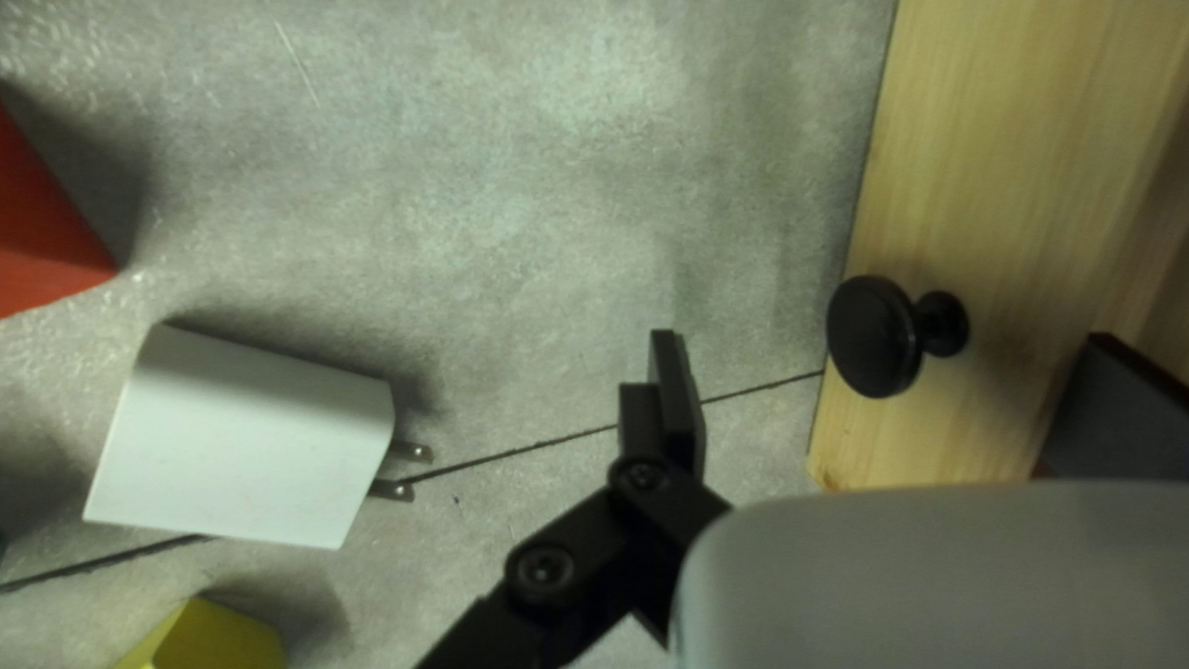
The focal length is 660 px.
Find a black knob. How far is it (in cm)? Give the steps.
Location: (872, 337)
Edges: (827, 325), (951, 355)
Apparent span = sqrt((951 - 827)**2 + (355 - 325)**2) = 128 px
Physical span ~ 3.2 cm
Depth = focal length * physical span / apparent span = 660 * 3.2 / 128 = 16.5 cm
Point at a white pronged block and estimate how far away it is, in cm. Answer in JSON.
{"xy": [247, 436], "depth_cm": 13.8}
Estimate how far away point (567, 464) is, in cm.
20.5
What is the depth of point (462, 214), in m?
0.158
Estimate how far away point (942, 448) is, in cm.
17.3
